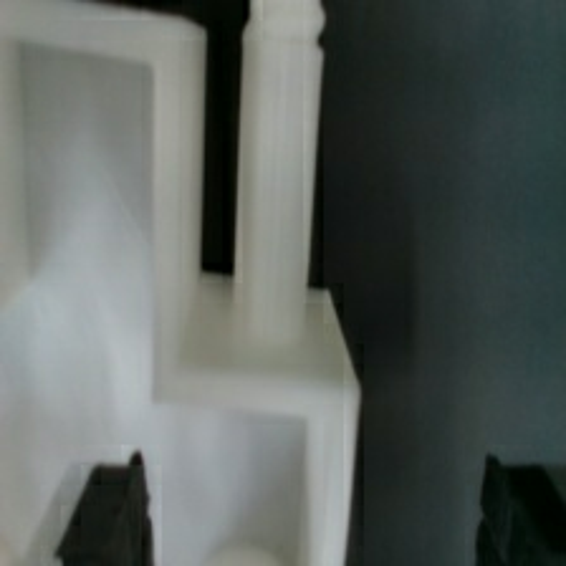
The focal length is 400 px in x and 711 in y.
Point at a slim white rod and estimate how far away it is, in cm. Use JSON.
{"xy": [281, 79], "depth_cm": 6.8}
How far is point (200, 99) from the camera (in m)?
0.083
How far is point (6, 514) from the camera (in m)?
0.096
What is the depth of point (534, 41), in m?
0.091
